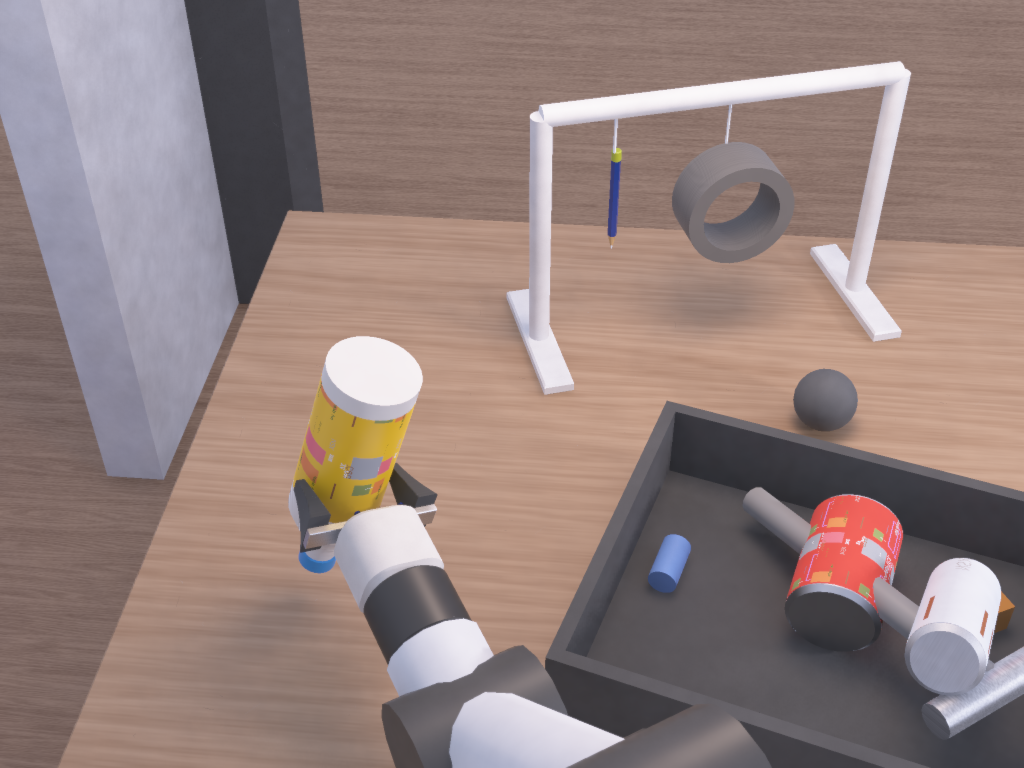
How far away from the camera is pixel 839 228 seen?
2.63m

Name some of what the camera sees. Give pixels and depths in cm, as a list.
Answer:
- ball (825, 400): 117.3 cm
- can (954, 627): 86.4 cm

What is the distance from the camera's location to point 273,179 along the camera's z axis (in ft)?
7.38

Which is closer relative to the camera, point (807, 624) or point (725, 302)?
point (807, 624)

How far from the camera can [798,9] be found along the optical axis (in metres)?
3.41

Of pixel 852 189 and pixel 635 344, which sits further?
pixel 852 189

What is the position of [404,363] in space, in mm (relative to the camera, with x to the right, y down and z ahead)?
(-76, -15, 912)

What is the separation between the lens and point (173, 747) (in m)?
0.95

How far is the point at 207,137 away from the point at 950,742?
1.66 meters

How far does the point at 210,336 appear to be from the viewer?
228.2cm

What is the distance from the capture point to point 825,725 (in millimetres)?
963

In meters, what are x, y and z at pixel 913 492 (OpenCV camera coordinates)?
(0.336, 0.091, 1.076)

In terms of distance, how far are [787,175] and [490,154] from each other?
2.138ft

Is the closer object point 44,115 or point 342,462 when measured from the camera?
point 342,462

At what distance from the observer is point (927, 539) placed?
110.2cm

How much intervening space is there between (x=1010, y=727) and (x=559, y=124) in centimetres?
61.7

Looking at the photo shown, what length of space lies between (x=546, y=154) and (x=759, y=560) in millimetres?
405

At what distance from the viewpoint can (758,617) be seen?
104.1 cm
